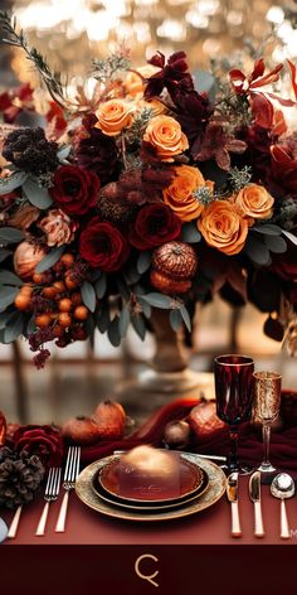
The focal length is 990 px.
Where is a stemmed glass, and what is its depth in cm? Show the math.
Location: (234, 398)
Opposite edges: (233, 354), (235, 470)
Size in pixels = sqrt((235 - 233)**2 + (470 - 354)**2) = 116 px
Actual size ~ 24.0 cm
Distance from the camera = focal length * actual size / size in pixels = 990 * 24.0 / 116 = 204.8 cm
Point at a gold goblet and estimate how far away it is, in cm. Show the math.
Location: (267, 410)
Opposite edges: (266, 473), (267, 372)
Size in pixels = sqrt((267 - 266)**2 + (473 - 372)**2) = 101 px
Actual size ~ 20.9 cm
Distance from the camera = focal length * actual size / size in pixels = 990 * 20.9 / 101 = 204.9 cm
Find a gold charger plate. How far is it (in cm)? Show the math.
Location: (155, 514)
Opposite edges: (78, 496), (224, 491)
Size in pixels = sqrt((224 - 78)**2 + (496 - 491)**2) = 146 px
Actual size ~ 29.2 cm
Distance from the camera = focal length * actual size / size in pixels = 990 * 29.2 / 146 = 198.0 cm
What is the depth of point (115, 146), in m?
2.250
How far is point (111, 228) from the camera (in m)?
2.165
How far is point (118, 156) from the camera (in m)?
2.272
